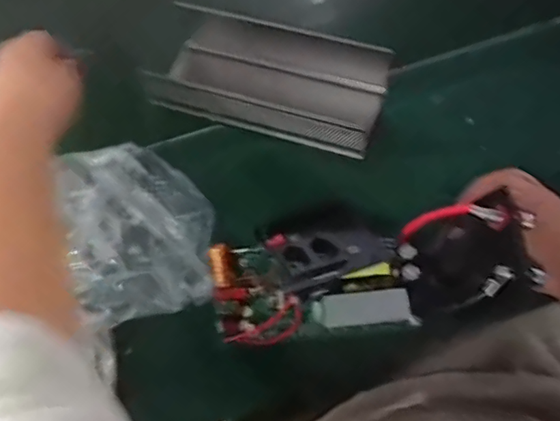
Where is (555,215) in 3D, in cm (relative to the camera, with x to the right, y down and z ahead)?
(23.8, 0.4, 46.0)

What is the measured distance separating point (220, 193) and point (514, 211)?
284 millimetres

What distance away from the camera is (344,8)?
124.9cm

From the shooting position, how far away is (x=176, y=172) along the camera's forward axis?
531 mm

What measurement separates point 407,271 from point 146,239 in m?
0.25

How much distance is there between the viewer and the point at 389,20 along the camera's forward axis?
1.24 m

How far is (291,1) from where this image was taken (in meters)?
1.32

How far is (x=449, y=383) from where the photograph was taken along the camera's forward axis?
55.9cm

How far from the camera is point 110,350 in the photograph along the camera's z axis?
48.7 cm

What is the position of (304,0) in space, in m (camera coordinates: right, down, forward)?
(0.060, -0.511, 1.287)

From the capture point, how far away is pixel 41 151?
0.43 m

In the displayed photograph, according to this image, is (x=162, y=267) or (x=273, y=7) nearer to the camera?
(x=162, y=267)

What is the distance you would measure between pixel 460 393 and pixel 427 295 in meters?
0.15

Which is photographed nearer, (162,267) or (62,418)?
(62,418)

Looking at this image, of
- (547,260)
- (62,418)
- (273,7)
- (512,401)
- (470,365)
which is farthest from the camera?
(273,7)

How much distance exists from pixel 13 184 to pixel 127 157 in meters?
0.14

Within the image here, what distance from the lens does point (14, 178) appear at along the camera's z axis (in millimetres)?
415

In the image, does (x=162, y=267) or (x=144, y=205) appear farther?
(x=144, y=205)

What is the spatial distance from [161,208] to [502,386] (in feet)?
1.26

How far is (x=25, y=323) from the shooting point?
0.30 meters

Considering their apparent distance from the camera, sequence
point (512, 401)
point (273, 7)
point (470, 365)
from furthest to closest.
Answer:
point (273, 7)
point (470, 365)
point (512, 401)

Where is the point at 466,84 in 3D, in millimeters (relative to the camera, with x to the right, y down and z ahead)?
(200, -134, 568)
